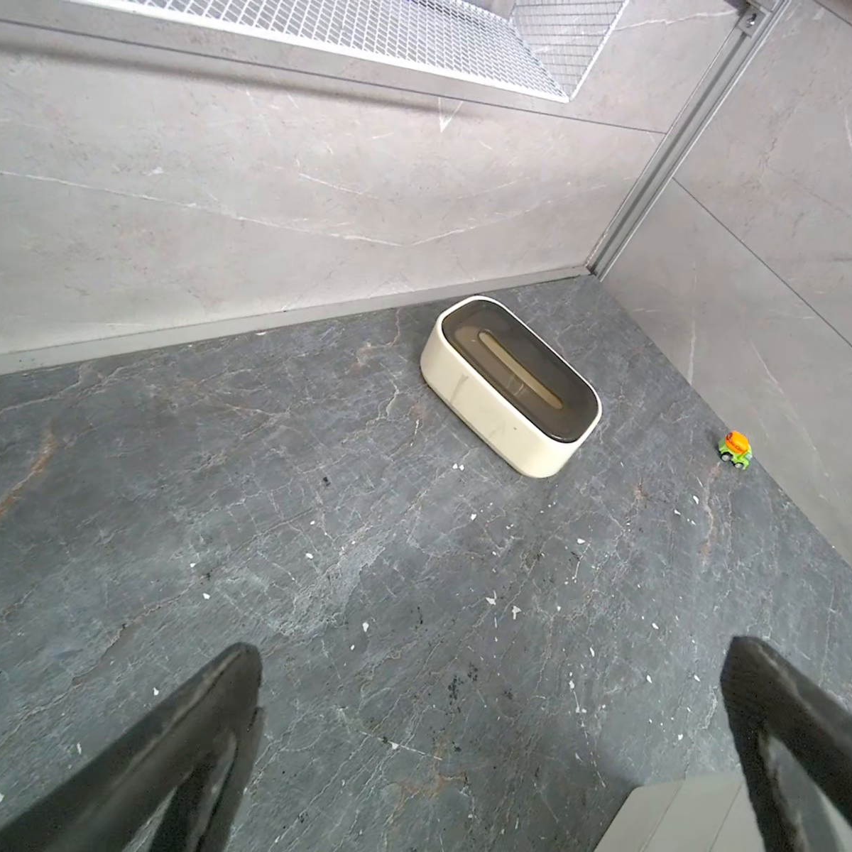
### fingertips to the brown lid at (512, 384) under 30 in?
Yep.

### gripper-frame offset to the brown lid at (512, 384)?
Right: 0.8 in; down: 4.7 in; forward: 15.5 in.

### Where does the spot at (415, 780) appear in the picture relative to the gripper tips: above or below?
Below.

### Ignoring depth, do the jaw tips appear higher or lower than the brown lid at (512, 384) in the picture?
Lower.

